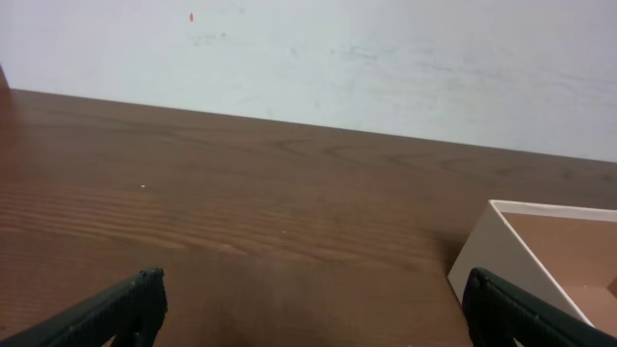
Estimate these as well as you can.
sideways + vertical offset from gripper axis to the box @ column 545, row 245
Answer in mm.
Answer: Right 228 mm, down 123 mm.
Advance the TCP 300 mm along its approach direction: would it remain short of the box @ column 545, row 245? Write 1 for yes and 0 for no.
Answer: 0
